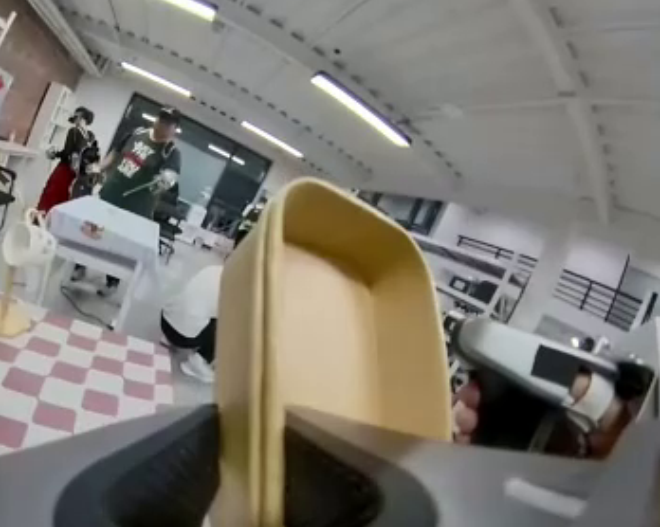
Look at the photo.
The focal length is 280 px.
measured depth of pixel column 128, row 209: 1.78 m
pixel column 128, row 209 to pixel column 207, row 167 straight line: 3.11 m
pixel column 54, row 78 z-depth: 2.68 m
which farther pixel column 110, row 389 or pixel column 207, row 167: pixel column 207, row 167
